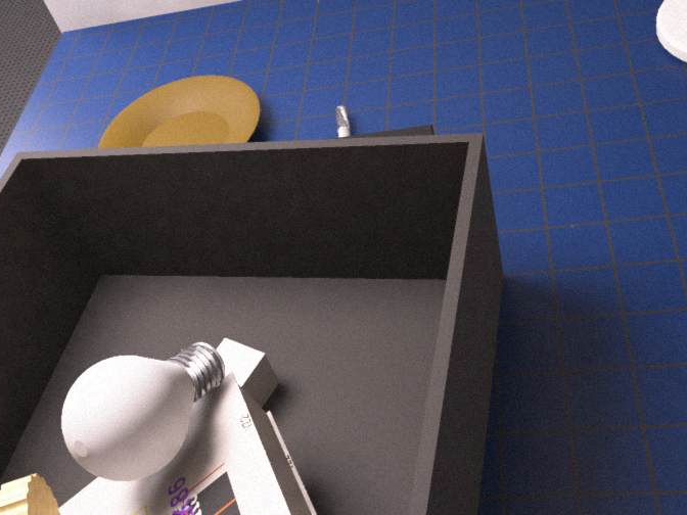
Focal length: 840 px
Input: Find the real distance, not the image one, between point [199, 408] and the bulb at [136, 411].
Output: Straight line: 2.7 inches.
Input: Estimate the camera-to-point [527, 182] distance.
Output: Estimated at 23.0 inches.
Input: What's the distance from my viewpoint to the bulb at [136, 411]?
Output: 14.3 inches, roughly.
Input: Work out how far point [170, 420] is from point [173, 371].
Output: Straight line: 1.2 inches.
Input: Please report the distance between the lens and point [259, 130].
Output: Close to 27.3 inches.
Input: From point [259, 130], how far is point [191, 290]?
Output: My estimate is 6.8 inches.
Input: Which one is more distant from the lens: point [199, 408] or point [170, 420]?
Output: I'd go with point [199, 408].
